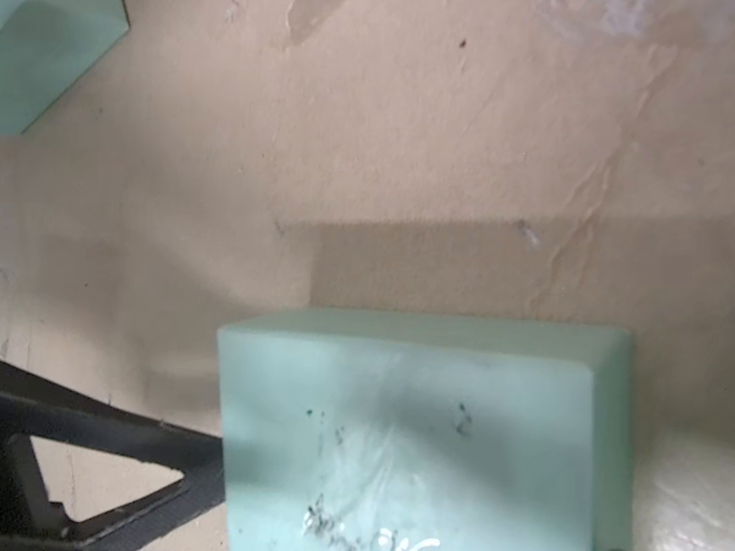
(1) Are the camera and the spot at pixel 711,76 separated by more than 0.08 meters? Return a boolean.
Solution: true
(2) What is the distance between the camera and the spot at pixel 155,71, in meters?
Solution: 0.207 meters
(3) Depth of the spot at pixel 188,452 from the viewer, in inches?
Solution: 6.8 inches
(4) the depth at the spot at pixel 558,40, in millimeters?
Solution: 128 millimeters
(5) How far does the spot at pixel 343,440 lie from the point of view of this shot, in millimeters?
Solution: 133 millimeters
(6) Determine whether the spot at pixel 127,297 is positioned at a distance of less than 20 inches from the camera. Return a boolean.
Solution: true
